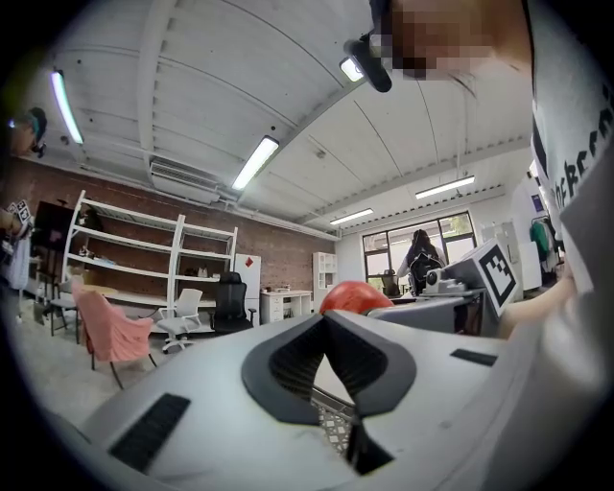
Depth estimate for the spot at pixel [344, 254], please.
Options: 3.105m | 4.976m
4.976m

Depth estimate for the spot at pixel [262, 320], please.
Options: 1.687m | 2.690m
2.690m

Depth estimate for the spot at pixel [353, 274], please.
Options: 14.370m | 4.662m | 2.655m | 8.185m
4.662m

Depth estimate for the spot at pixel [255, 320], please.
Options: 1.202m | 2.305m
2.305m

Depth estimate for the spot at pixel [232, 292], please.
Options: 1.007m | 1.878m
1.878m

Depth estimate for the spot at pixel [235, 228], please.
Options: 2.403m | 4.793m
2.403m

